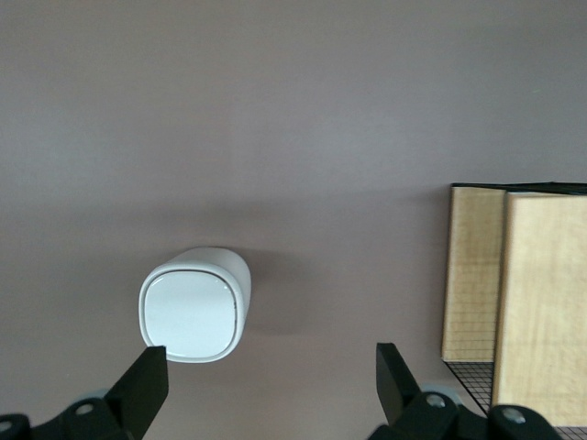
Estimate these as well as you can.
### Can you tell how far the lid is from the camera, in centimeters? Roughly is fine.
45 cm

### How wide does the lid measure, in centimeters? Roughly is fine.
12 cm

